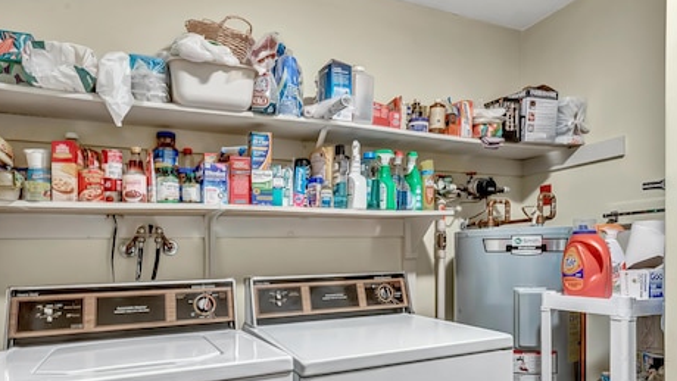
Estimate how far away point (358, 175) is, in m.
1.82
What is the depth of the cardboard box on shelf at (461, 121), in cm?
207.8
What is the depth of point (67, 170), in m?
1.44
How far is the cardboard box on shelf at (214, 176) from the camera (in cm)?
161.5
